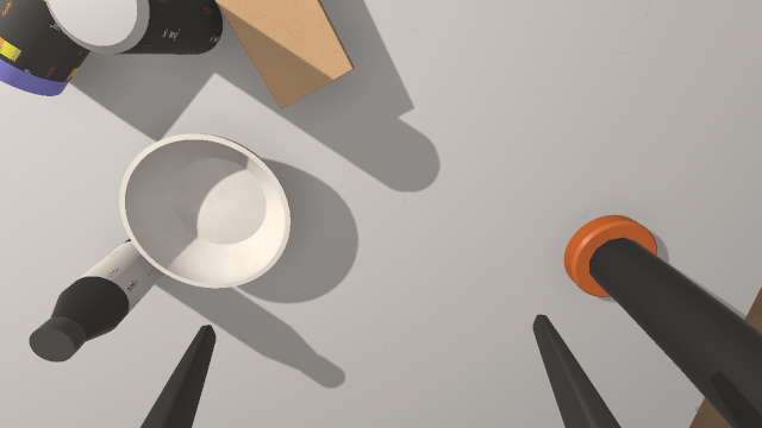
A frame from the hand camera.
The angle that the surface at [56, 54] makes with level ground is 57°.
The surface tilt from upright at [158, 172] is 44°.
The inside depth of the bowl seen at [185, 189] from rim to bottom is 35 millimeters.
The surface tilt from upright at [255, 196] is 90°.
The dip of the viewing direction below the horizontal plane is 68°.
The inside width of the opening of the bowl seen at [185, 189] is 137 millimeters.
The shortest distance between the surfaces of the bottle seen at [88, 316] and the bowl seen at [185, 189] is 6 millimeters.
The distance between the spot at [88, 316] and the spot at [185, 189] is 131 millimeters.
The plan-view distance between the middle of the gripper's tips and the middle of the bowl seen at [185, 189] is 150 millimeters.
